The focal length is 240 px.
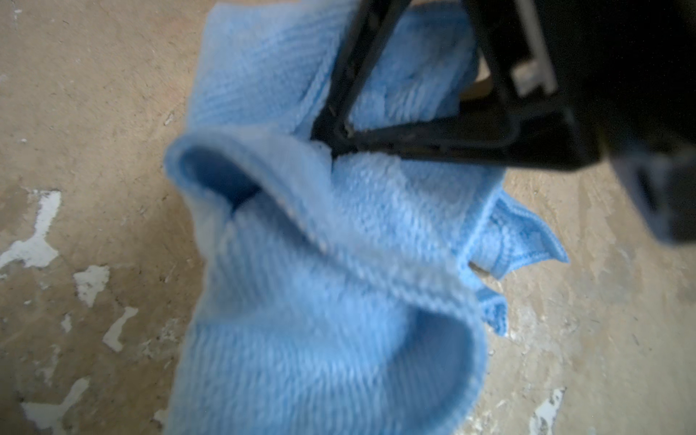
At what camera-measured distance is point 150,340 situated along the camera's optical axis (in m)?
0.099

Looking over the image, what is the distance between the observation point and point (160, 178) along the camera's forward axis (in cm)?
11.8

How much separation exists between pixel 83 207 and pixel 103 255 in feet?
0.081

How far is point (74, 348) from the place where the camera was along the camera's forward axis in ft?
0.316

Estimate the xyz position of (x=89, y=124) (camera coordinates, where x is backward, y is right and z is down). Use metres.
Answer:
(-0.122, -0.129, -0.042)

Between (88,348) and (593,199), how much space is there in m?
0.253

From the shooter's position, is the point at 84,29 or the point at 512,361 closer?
the point at 512,361

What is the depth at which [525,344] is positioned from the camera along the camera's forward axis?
0.368 ft

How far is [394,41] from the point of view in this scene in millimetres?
67

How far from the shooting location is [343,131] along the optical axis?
0.078m

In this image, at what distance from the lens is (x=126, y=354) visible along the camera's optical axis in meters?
0.097

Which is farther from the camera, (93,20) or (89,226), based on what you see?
(93,20)

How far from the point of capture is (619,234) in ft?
0.435

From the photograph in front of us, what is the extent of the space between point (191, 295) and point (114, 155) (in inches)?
3.03

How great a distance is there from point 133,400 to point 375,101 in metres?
0.136

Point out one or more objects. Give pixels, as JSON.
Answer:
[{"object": "blue cloth", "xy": [320, 301]}]

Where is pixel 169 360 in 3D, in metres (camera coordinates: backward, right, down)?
(-0.098, -0.071, 0.055)

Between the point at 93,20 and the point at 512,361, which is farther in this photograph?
the point at 93,20
